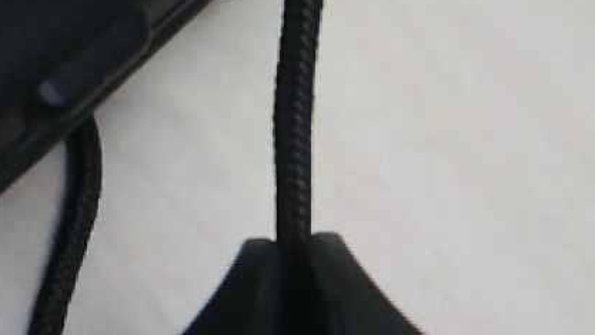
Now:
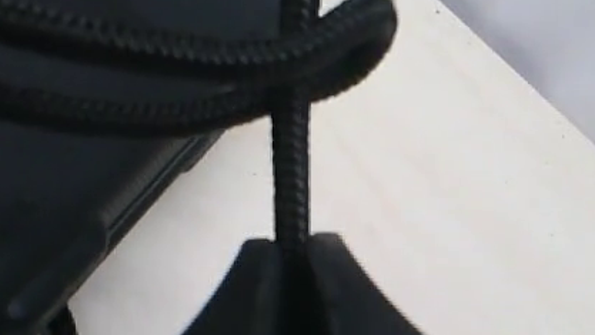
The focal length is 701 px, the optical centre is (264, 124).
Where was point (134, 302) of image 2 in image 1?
[165, 125]
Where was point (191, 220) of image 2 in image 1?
[227, 49]
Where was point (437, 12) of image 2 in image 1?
out of view
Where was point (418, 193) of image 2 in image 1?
[464, 51]
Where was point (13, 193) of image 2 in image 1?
out of view
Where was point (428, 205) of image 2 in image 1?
[473, 65]
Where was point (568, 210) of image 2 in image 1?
out of view
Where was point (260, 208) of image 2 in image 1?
hidden
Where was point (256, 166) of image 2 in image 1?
hidden
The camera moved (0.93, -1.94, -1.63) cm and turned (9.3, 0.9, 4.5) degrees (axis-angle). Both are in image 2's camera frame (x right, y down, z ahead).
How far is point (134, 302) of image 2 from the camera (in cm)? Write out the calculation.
Match in image 1: (165, 125)
Lens distortion: small
With the camera's turn undone = (165, 125) rotated by (-9.3, -0.9, -4.5) degrees = (157, 248)
Disparity in y = 248 − 302 = -54 px
Pixels from centre = 248 − 124 = 124 px
Depth = (focal length × move down − pixels from centre × move ahead) ÷ disparity = (701 × (-1.94) − 124 × (-1.63)) ÷ (-54) = (-1359.94 − (-202.12)) ÷ (-54) = -1157.82 ÷ (-54) = 21.4 cm
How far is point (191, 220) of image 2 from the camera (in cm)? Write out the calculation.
Match in image 1: (227, 49)
Lens distortion: small
With the camera's turn undone = (227, 49) rotated by (-9.3, -0.9, -4.5) degrees = (215, 167)
Disparity in y = 167 − 220 = -53 px
Pixels from centre = 167 − 124 = 43 px
Depth = (focal length × move down − pixels from centre × move ahead) ÷ disparity = (701 × (-1.94) − 43 × (-1.63)) ÷ (-53) = (-1359.94 − (-70.09)) ÷ (-53) = -1289.85 ÷ (-53) = 24.3 cm
